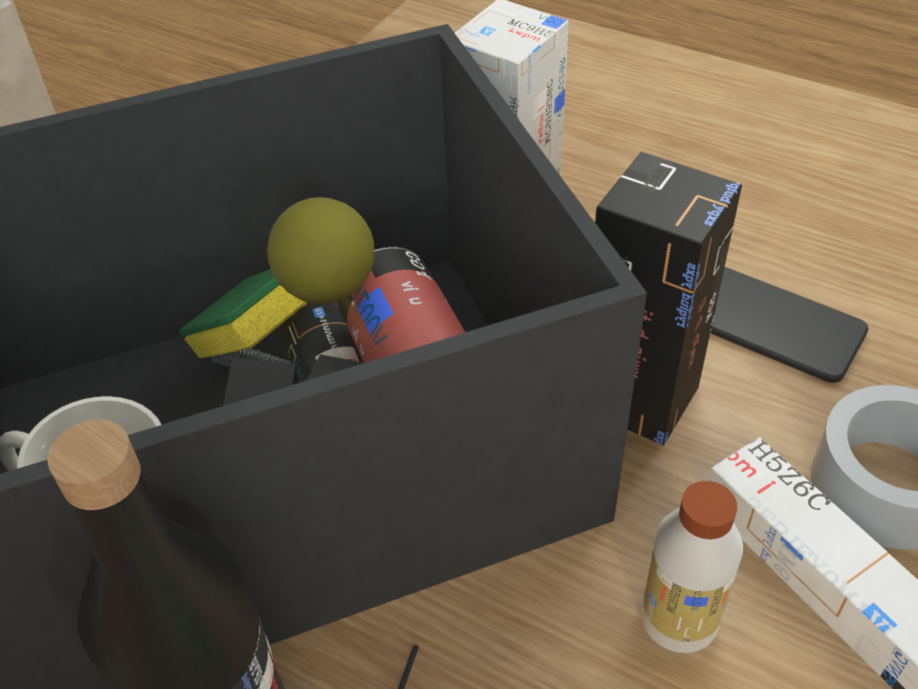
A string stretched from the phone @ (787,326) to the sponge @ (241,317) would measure 42.8 centimeters.
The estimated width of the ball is 6.4 centimeters.
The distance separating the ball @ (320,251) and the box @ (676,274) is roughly 21.8 centimeters.
